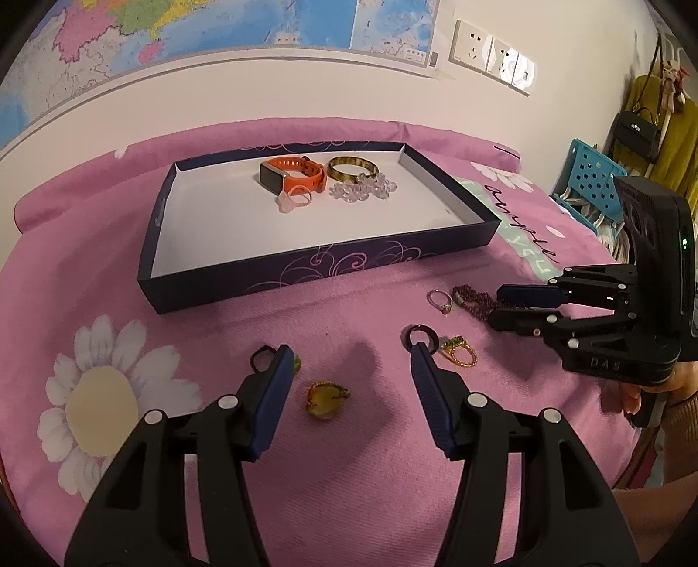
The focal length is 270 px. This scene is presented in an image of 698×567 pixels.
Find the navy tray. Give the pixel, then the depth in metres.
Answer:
[314,271], 0.174 metres

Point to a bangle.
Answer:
(351, 168)

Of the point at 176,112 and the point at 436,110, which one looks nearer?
the point at 176,112

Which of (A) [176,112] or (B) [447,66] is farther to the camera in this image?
(B) [447,66]

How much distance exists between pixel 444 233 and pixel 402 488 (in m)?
0.177

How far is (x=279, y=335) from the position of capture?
0.150m

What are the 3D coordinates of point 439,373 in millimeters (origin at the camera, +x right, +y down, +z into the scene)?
(33, 34, 92)

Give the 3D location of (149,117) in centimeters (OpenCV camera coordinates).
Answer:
(-27.5, -22.3, 23.3)

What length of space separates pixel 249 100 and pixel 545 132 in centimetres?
70.5

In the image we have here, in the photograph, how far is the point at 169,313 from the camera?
0.470 ft

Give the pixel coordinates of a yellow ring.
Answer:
(325, 399)

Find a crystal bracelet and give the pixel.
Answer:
(362, 190)

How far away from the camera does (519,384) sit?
0.145 metres

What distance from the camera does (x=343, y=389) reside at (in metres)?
0.128

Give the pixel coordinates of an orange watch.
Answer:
(292,175)

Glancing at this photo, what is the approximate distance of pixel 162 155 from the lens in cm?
26.4

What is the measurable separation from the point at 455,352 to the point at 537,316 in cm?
6.2

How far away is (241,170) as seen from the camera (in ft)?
0.869

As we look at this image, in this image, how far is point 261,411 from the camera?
74 mm

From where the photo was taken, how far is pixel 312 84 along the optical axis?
30.0 centimetres

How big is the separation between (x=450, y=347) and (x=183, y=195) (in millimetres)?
279

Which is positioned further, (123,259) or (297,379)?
(123,259)
